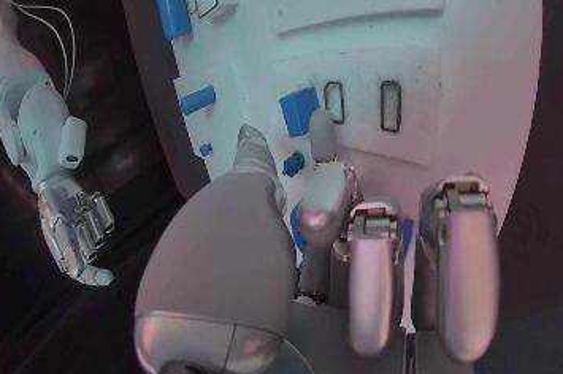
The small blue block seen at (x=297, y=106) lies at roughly 13.2 cm from the camera.
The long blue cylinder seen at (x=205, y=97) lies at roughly 22.0 cm from the camera.
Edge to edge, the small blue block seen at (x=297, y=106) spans 2.3 cm.
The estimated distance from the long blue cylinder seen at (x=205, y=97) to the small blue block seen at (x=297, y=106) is 13.6 cm.
